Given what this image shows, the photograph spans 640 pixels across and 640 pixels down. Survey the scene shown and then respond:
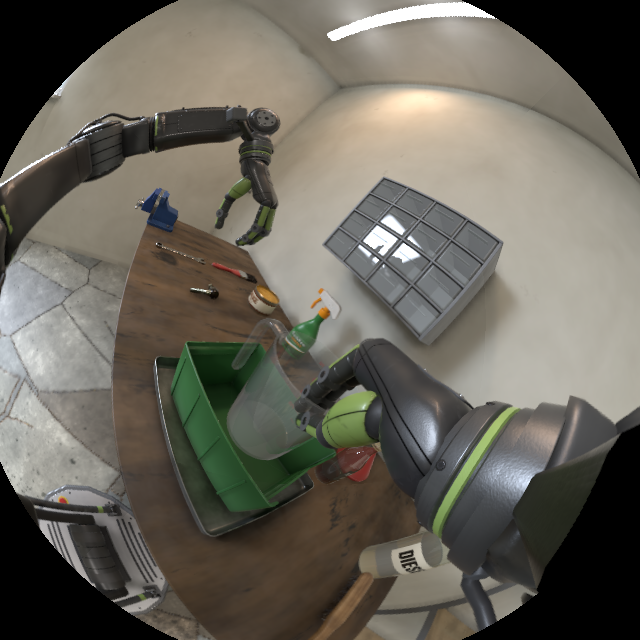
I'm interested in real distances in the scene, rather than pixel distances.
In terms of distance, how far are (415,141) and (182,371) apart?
113.7cm

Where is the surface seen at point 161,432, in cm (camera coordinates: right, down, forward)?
(-24.1, 17.1, 22.4)

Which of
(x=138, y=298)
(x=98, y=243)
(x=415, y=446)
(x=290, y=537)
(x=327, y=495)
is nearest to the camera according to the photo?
(x=415, y=446)

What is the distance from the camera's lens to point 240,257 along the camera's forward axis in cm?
101.4

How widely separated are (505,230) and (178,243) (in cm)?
114.2

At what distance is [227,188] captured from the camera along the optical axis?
1.48 m

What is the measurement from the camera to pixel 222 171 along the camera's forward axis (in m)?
1.34

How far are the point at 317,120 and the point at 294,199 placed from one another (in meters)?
0.93

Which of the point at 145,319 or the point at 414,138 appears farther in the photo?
the point at 414,138

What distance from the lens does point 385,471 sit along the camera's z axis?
48.7 centimetres

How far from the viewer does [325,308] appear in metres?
0.61

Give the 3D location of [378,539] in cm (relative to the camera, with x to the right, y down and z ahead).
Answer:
(12.9, 48.2, 26.9)

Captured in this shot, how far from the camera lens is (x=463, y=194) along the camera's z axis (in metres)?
0.51

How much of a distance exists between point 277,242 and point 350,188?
453 mm

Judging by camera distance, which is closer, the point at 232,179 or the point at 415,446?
the point at 415,446

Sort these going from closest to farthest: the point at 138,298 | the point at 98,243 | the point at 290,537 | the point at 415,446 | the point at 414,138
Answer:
the point at 415,446 → the point at 290,537 → the point at 138,298 → the point at 414,138 → the point at 98,243

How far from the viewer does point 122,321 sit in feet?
0.96

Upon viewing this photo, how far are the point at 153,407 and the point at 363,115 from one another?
5.358ft

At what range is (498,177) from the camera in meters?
0.42

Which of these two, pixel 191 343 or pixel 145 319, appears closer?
pixel 191 343

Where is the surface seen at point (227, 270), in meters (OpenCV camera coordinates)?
(-0.373, -0.199, 0.778)

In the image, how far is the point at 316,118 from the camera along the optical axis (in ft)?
3.78

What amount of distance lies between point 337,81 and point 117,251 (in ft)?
8.28
